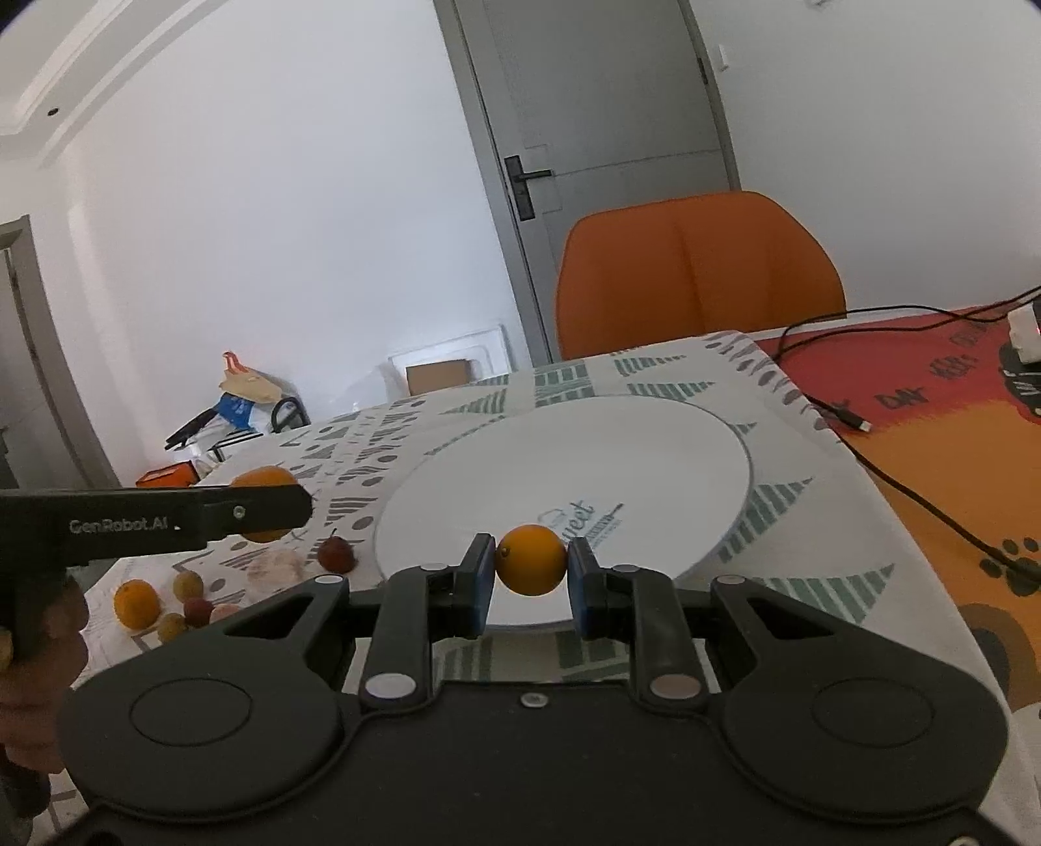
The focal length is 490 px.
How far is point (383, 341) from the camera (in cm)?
181.4
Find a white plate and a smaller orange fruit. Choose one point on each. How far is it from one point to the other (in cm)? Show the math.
White plate: at (648, 477), depth ≈ 28.8 cm
Smaller orange fruit: at (529, 556), depth ≈ 12.2 cm
Gap across the image ≈ 7.0 cm
Depth gap = 28.8 - 12.2 = 16.6 cm
Straight-line distance = sqrt(gap across the image^2 + depth gap^2) = sqrt(7.0^2 + 16.6^2) = 18.0 cm
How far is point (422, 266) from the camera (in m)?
1.69
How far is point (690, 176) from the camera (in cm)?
148.4
